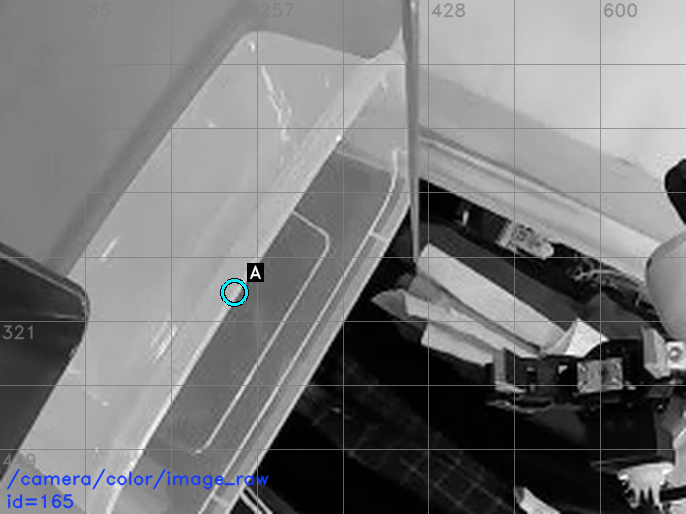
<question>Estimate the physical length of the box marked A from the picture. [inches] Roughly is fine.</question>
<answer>It's 11 inches long.</answer>
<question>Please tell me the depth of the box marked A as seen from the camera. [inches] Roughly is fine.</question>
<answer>Depth: 19 inches.</answer>
